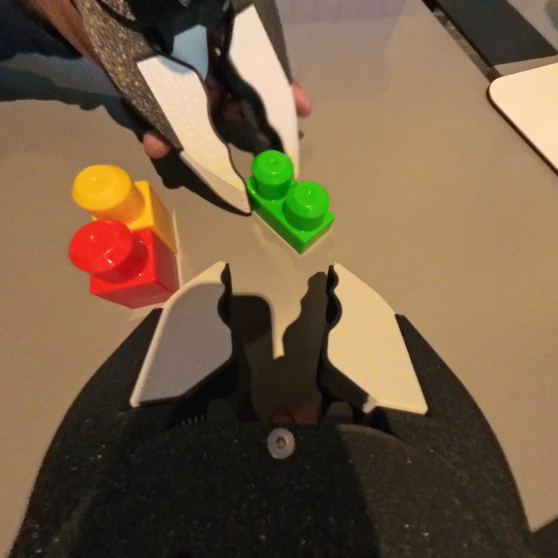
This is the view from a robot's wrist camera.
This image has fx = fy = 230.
point (383, 85) depth value (cm)	23
point (448, 226) depth value (cm)	19
point (454, 136) depth value (cm)	22
point (301, 19) depth value (cm)	26
point (296, 180) depth value (cm)	18
point (269, 296) depth value (cm)	16
depth to point (246, 404) (cm)	14
point (383, 85) ↔ point (296, 180) distance (cm)	16
